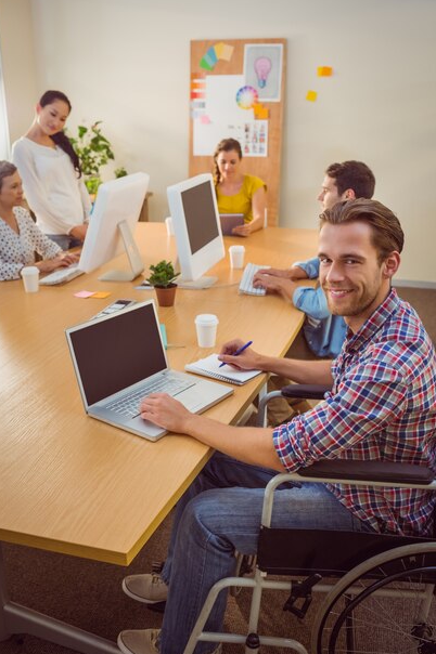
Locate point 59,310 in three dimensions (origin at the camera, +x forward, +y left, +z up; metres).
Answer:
(2.41, 0.61, 0.06)

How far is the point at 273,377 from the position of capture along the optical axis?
2.59 m

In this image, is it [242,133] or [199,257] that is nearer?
[199,257]

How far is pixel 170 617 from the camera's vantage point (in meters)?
1.45

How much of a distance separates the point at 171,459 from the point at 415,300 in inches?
151

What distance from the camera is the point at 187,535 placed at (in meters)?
1.44

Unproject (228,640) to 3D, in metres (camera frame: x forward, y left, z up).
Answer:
(1.41, -0.02, -0.71)

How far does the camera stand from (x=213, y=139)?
523 cm

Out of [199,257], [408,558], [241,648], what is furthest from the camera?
[199,257]

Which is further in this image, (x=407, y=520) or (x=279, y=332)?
(x=279, y=332)

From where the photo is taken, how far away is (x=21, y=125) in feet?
17.2

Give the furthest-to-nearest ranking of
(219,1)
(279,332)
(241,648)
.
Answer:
(219,1) > (279,332) > (241,648)

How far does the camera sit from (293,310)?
2.43m

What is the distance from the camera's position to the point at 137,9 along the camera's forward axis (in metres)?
5.09

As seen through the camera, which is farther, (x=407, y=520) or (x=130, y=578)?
(x=130, y=578)

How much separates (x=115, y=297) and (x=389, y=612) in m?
1.57

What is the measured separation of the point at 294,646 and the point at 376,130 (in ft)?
13.9

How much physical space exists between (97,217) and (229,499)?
1.34 meters

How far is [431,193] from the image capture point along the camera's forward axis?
16.0 feet

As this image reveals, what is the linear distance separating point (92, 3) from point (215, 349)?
431 centimetres

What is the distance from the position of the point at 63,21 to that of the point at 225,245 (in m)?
3.14

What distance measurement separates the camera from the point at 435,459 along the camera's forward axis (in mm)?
1435

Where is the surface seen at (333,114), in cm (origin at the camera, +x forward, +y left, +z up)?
(492, -91, 168)
